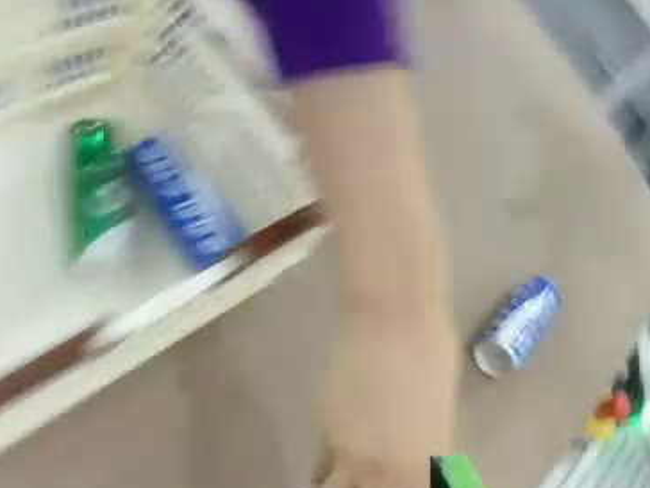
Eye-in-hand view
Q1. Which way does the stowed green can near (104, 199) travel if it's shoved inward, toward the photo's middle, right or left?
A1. Right

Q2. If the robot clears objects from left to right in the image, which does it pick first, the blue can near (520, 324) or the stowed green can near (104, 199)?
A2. The stowed green can

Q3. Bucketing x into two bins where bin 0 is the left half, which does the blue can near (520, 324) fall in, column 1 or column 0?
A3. Column 1

